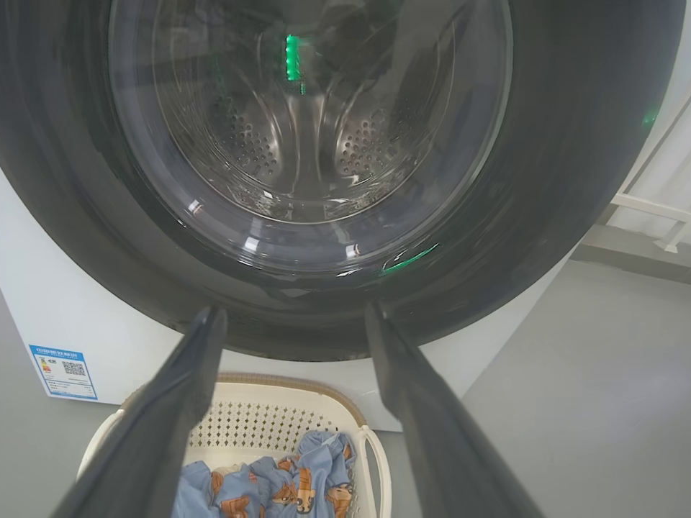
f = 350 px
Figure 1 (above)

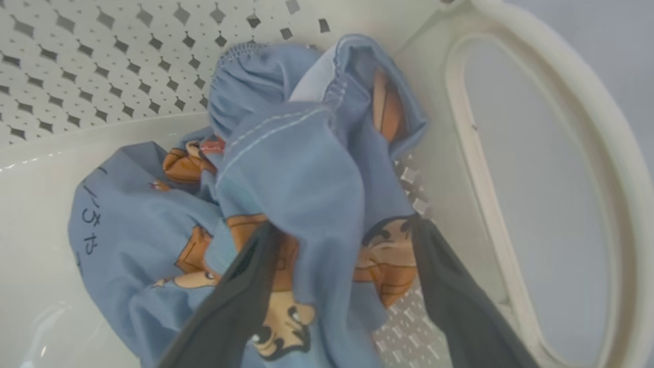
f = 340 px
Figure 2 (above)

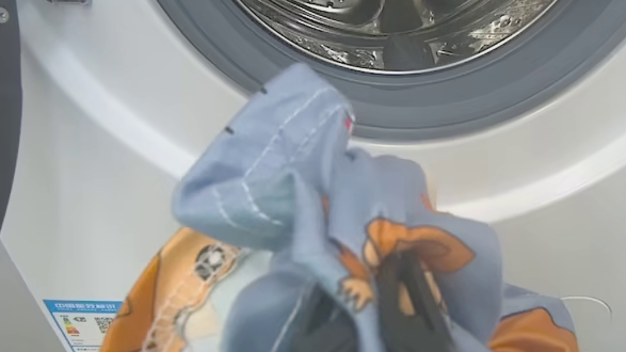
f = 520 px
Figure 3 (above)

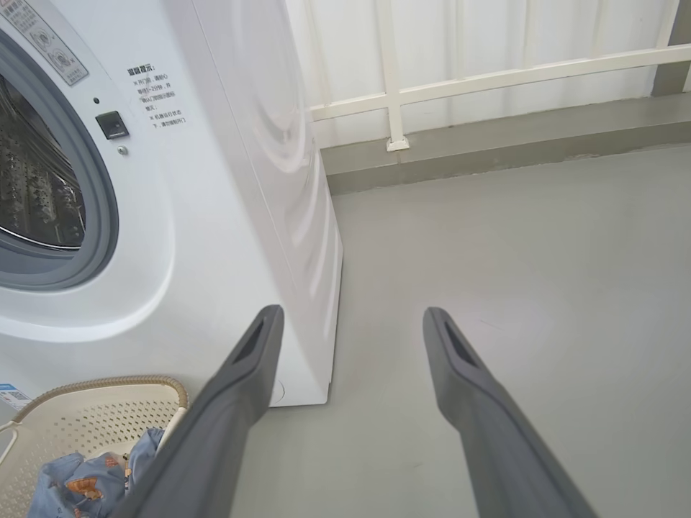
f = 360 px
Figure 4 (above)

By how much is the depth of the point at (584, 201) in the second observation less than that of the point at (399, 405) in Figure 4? 26.3 centimetres
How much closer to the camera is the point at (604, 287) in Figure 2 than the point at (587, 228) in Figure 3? 13.7 centimetres
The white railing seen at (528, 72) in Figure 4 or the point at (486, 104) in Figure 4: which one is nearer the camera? the white railing seen at (528, 72) in Figure 4
